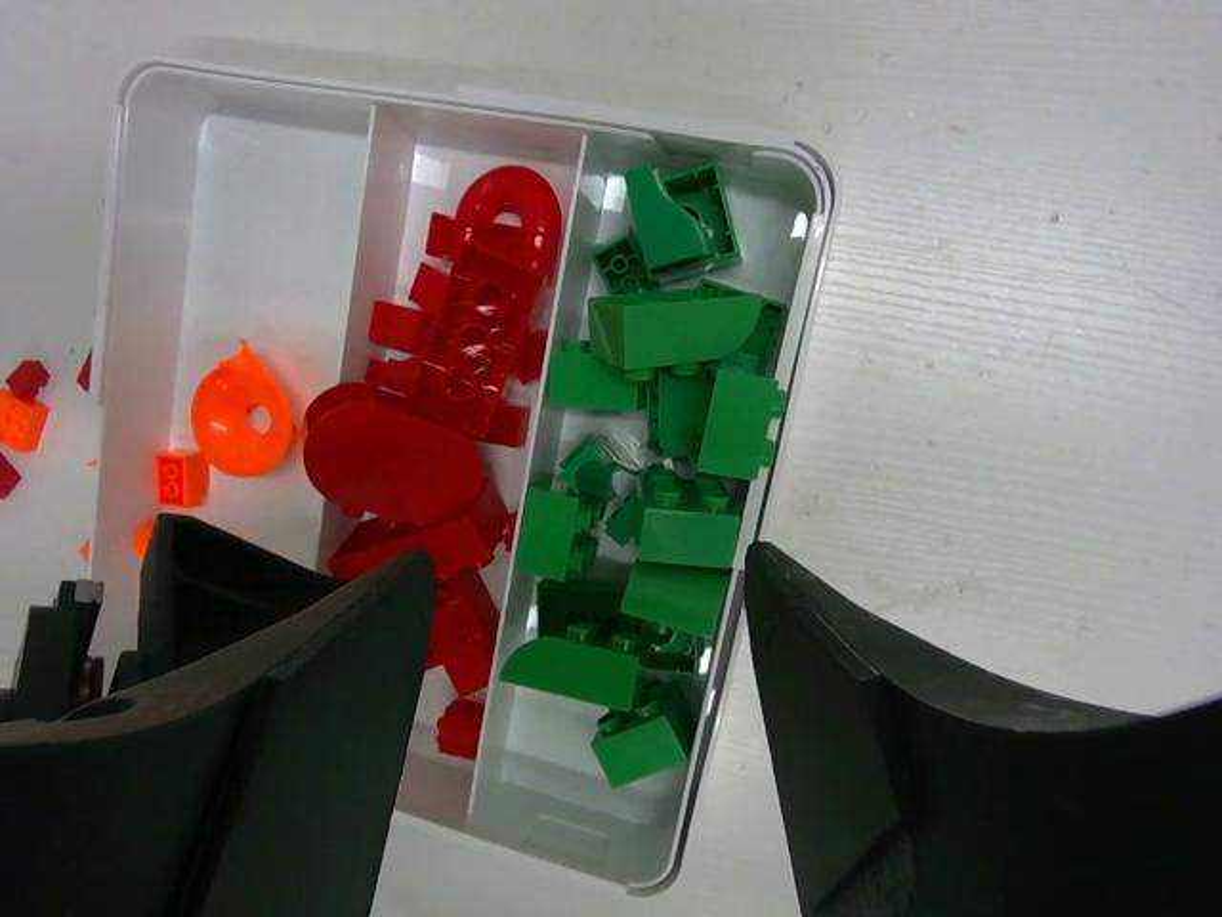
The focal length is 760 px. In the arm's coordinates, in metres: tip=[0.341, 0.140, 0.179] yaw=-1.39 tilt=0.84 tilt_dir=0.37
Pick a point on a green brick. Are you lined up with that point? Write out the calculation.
Green brick: at (690, 520)
Going straight down, the gripper lands at: (661, 507)
Error right in the picture ≈ 0.008 m
Error up in the picture ≈ -0.005 m
Picture right, in the arm's axes = (cos(yaw), sin(yaw)) = (cos(-1.39), sin(-1.39)) = (0.180, -0.984)
Picture up, in the arm's axes = (-sin(yaw), cos(yaw)) = (0.984, 0.180)
Move = error right × picture right + error up × picture up = 0.008 × (0.180, -0.984) + (-0.005) × (0.984, 0.180) = (-0.003, -0.009) m
Target = tip + move = (0.341, 0.140) + (-0.003, -0.009) = (0.338, 0.131) m
Length of the move = √((-0.003)² + (-0.009)²) = 0.009 m
Lined up (within 0.02 m)? 0.009 < 0.02, so yes
